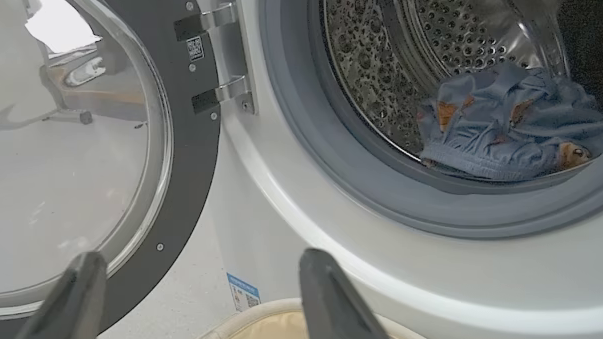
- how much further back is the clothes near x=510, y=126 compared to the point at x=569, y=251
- About 6.5 cm
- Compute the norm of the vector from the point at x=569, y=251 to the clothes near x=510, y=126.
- About 11.2 cm
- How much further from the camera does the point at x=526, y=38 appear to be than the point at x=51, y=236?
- About 23.5 cm
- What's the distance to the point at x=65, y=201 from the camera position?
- About 38.0 cm
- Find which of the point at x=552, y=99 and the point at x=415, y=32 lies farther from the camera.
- The point at x=415, y=32
